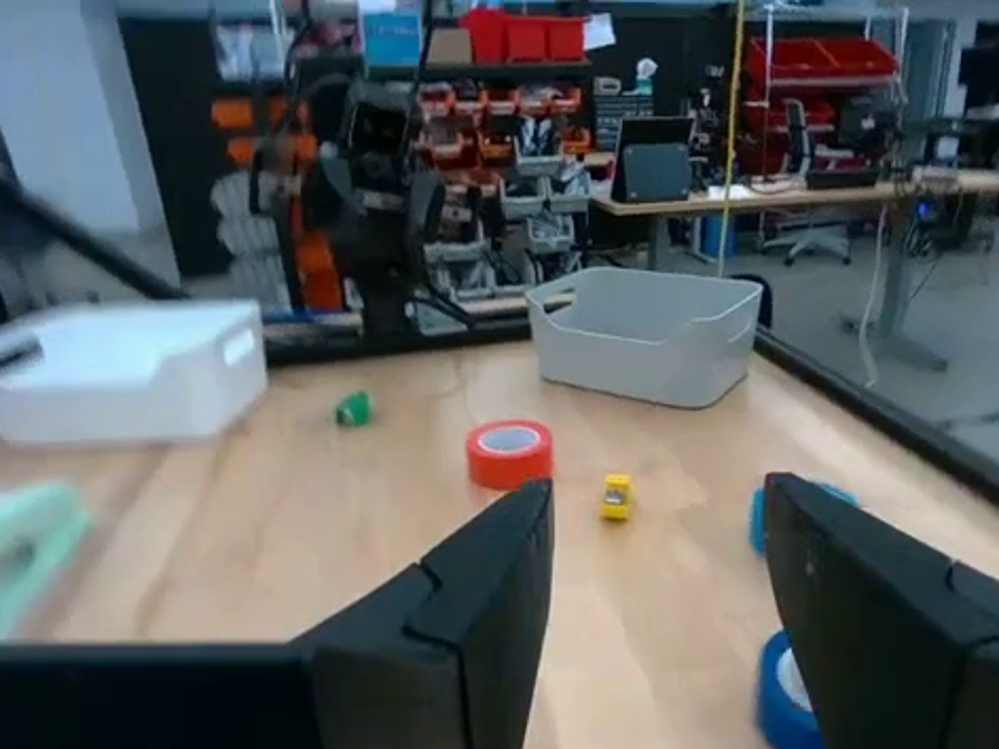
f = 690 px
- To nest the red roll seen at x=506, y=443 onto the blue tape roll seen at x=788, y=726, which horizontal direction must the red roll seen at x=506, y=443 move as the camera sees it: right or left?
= right
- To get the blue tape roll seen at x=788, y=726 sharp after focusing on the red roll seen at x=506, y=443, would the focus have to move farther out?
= no
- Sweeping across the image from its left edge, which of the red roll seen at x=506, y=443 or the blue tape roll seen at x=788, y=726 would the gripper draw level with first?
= the red roll
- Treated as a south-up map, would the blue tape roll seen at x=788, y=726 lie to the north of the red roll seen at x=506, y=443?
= yes
